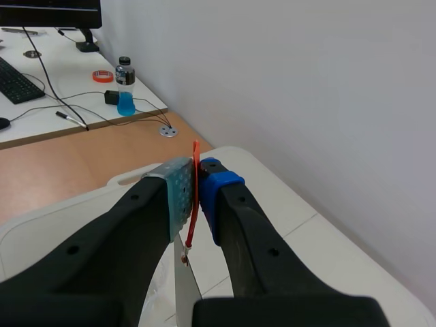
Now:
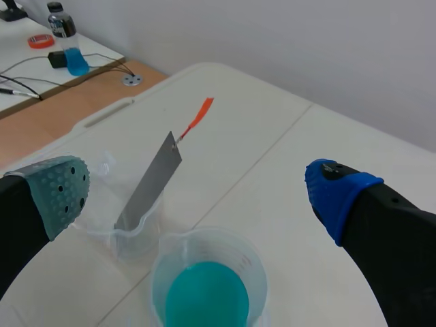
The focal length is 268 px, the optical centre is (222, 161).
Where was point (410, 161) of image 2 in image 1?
[391, 295]
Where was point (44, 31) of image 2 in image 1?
[108, 68]
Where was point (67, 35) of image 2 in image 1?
[126, 84]
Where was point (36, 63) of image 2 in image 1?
[93, 96]
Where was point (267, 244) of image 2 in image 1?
out of view
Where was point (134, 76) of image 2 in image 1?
[171, 128]
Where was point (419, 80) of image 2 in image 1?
[417, 217]
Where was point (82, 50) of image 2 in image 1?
[133, 95]
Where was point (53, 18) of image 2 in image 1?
[120, 68]
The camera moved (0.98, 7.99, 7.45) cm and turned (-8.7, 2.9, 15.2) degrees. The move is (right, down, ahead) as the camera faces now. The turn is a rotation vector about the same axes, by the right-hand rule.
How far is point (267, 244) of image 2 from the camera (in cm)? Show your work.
In image 1: out of view, so can't triangulate
Depth by eye ≈ 32.9 cm
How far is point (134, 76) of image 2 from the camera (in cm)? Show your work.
In image 1: (171, 128)
Lens distortion: small
Corrected for the turn = (171, 128) rotated by (8.7, -2.9, -15.2) degrees = (143, 103)
Shift in y = 103 - 76 = 27 px
Pixels from centre = 103 - 161 = -58 px
Depth = (focal length · move down - pixels from centre · move ahead) / shift = (268 · 7.99 - (-58) · 7.45) / 27 = (2141.32 - (-432.1)) / 27 = 2573.42 / 27 = 95.3 cm
